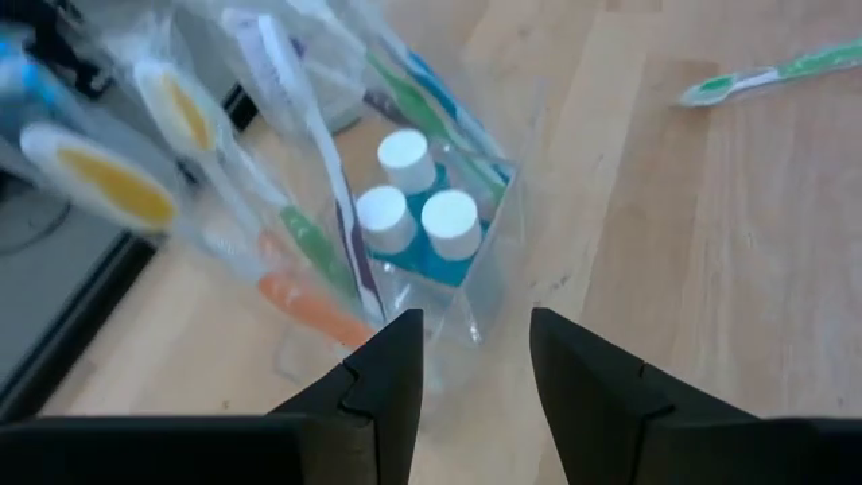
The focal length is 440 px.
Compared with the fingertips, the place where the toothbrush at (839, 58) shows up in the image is higher.
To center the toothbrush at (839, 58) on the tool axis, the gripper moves 24.7 cm right and 7.4 cm up.
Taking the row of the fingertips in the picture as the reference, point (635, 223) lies above it.
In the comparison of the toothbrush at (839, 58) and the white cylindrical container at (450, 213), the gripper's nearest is the white cylindrical container.
